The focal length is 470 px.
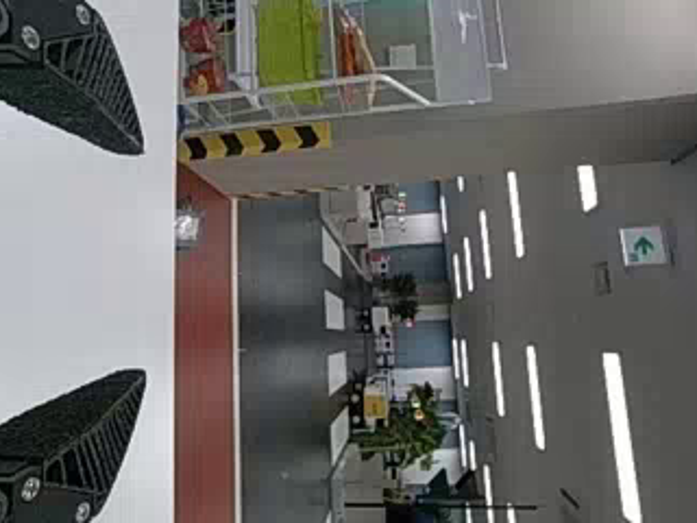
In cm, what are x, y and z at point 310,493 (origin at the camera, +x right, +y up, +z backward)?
(-41.3, -246.8, -500.7)

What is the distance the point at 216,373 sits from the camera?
287.9 centimetres

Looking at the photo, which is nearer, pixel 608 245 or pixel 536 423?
pixel 608 245

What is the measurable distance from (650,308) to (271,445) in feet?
9.637

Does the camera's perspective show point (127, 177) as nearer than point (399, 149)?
Yes

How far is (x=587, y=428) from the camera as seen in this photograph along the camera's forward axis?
14.896 ft

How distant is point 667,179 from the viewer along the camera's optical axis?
288.9cm

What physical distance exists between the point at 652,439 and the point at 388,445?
5689 millimetres

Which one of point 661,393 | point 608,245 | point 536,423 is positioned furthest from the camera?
point 536,423

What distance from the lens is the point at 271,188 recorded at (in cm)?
293.2

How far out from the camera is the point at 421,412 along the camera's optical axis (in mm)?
9097

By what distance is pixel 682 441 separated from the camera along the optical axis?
294.8 centimetres

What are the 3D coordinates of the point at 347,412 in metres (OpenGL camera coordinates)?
(-0.034, -2.626, -8.217)

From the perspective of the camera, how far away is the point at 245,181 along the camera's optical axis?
109.94 inches

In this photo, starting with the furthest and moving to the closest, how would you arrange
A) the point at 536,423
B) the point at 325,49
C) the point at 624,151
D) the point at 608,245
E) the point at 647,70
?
the point at 536,423
the point at 608,245
the point at 624,151
the point at 647,70
the point at 325,49

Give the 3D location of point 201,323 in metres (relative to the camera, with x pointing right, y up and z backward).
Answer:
(-0.858, -0.360, -2.711)

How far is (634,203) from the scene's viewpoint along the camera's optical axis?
330.2 centimetres

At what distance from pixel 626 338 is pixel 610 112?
207.3 centimetres

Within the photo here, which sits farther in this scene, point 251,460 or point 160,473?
point 251,460

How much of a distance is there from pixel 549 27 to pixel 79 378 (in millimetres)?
2433

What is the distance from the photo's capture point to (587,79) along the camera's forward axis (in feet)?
6.980

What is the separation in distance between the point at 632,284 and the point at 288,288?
2.899 meters

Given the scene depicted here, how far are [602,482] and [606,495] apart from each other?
10.4cm
